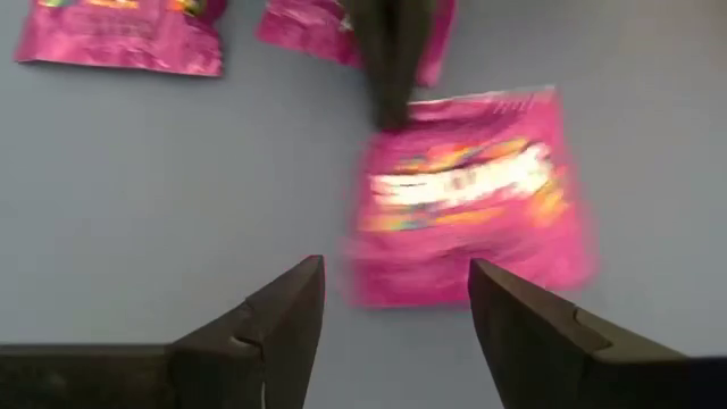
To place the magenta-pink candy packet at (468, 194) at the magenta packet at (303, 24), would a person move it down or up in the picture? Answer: Up.
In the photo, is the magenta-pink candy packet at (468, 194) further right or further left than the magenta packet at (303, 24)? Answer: Right.
